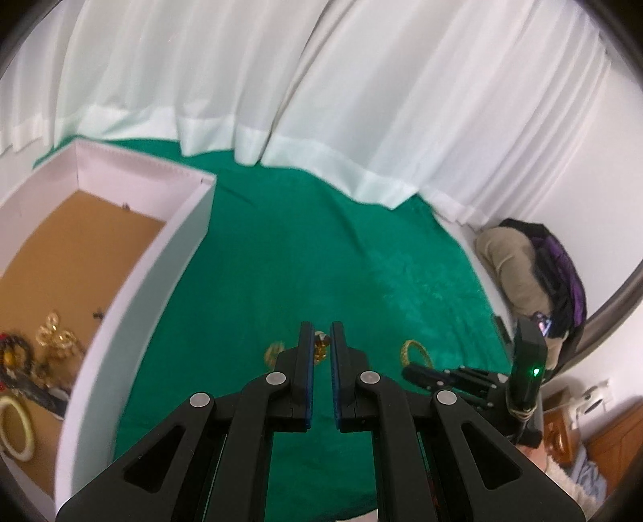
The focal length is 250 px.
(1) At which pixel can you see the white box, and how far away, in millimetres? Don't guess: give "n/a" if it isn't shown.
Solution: [177, 257], 239 mm
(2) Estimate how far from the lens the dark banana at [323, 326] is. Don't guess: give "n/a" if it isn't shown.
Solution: n/a
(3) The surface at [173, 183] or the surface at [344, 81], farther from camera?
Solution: the surface at [344, 81]
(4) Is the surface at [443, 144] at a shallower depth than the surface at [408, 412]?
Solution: no
